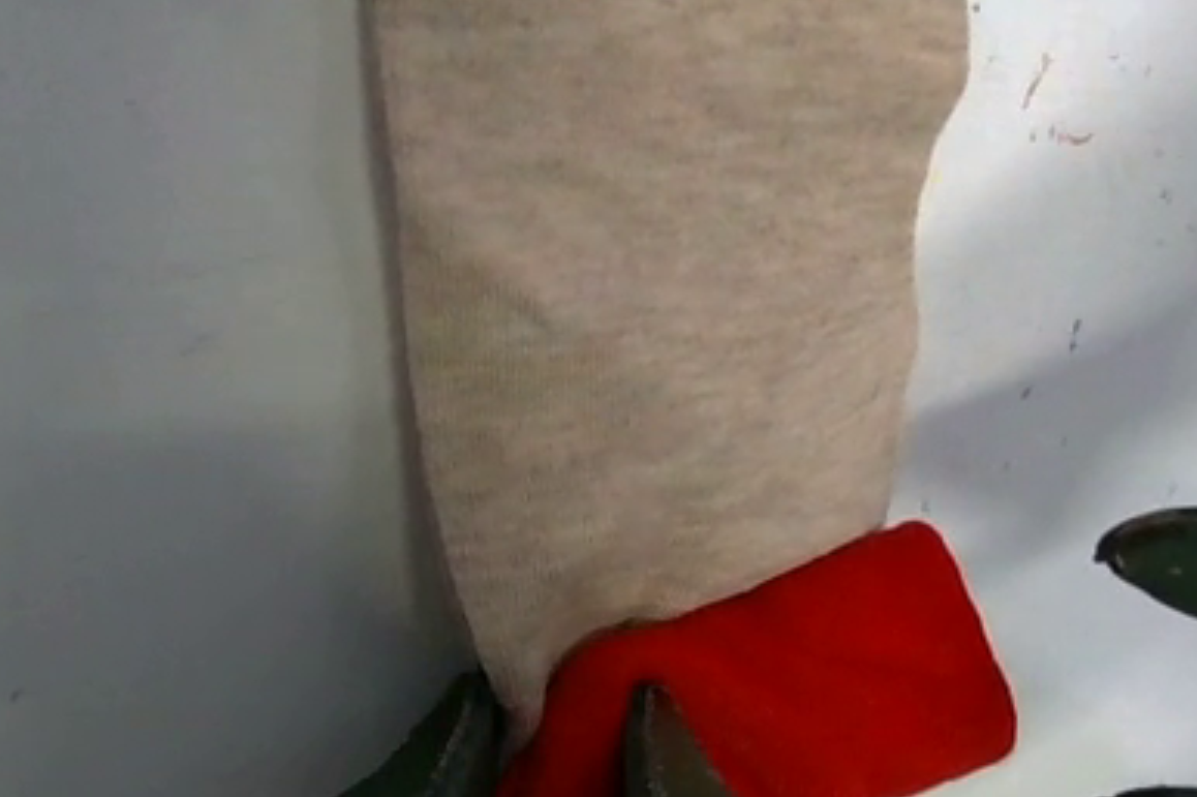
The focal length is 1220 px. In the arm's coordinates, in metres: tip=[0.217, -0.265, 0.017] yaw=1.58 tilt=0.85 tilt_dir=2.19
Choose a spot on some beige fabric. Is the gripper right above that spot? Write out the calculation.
Beige fabric: at (671, 29)
Spot straight below the gripper: (567, 707)
Offset right in the image ≈ 0.021 m
Offset up in the image ≈ 0.077 m
Image right, in the arm's axes = (cos(yaw), sin(yaw)) = (cos(1.58), sin(1.58)) = (-0.009, 1.000)
Image up, in the arm's axes = (-sin(yaw), cos(yaw)) = (-1.000, -0.009)
Move = offset right * image right + offset up * image up = 0.021 * (-0.009, 1.000) + 0.077 * (-1.000, -0.009) = (-0.077, 0.020) m
Target = tip + move = (0.217, -0.265) + (-0.077, 0.020) = (0.140, -0.245) m
Distance to move = sqrt((-0.077)^2 + 0.020^2) = 0.080 m
Lined up (within 0.02 m)? 0.080 >= 0.02, so no
